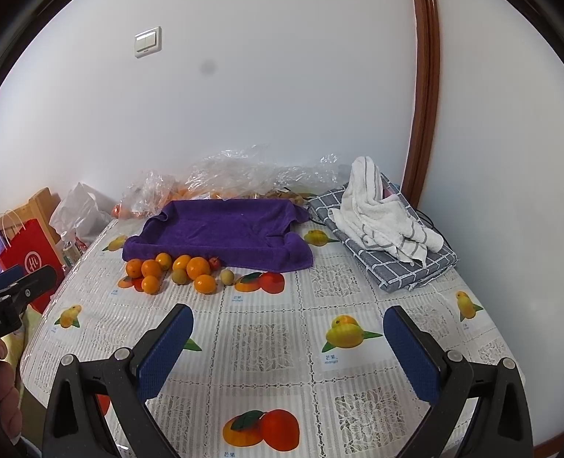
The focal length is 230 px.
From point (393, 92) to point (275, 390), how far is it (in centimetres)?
74.6

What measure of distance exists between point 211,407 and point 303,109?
66.2 cm

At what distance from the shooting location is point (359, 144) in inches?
24.07

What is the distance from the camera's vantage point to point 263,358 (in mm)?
249

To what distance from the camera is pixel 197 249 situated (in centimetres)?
39.3

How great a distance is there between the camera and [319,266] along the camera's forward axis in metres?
0.401

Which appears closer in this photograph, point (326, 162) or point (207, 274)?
point (207, 274)

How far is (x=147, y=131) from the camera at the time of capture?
563 millimetres

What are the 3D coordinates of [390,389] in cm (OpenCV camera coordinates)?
(12.9, 19.1, 19.8)

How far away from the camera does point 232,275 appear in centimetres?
36.1

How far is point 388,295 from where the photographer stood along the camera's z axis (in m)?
0.334

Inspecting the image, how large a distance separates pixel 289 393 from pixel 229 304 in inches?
6.54

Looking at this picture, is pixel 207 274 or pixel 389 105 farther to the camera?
pixel 389 105

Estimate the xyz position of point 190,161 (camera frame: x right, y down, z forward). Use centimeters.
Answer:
(-27.6, -20.7, 62.6)

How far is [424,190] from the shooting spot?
2.019 ft

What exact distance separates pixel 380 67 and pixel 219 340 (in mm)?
744

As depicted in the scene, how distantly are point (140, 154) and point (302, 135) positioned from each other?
51.4 cm

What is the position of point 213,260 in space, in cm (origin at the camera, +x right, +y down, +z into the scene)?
(-12.1, 5.4, 38.5)

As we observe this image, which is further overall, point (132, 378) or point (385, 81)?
point (385, 81)

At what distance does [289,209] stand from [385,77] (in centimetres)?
48.3

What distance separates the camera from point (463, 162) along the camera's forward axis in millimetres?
421

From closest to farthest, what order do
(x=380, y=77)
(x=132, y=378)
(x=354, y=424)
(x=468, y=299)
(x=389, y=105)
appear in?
(x=132, y=378)
(x=354, y=424)
(x=468, y=299)
(x=380, y=77)
(x=389, y=105)

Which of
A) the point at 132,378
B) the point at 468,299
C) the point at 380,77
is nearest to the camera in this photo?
the point at 132,378
